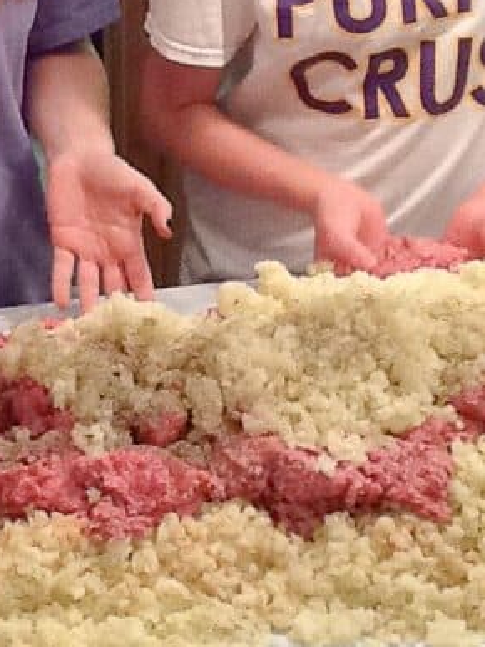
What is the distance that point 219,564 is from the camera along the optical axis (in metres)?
0.73

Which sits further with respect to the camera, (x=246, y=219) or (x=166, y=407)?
(x=246, y=219)

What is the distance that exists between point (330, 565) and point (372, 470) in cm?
6

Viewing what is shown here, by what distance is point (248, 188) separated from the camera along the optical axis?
1.19m

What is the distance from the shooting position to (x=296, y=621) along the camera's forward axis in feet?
2.30

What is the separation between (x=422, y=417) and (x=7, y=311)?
1.24 feet

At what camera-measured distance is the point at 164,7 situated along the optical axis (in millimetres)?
1181

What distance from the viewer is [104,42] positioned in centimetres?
236

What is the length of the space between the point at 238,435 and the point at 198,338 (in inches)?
2.7

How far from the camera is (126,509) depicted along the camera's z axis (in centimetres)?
74

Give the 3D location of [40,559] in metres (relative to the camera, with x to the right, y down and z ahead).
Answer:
(-0.10, 0.11, 0.71)

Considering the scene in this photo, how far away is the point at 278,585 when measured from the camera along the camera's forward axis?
721 mm

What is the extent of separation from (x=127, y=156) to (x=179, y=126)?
109 centimetres

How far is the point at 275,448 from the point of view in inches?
30.1

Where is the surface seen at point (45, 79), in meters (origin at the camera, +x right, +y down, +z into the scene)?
(-0.17, -0.21, 1.24)

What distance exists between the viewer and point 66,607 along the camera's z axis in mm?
705

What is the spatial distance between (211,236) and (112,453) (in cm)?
56

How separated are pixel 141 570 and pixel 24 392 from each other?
5.4 inches

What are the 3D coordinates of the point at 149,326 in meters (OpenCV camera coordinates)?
(-0.05, 0.00, 0.84)

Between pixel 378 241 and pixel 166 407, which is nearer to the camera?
pixel 166 407

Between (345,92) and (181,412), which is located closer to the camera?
(181,412)
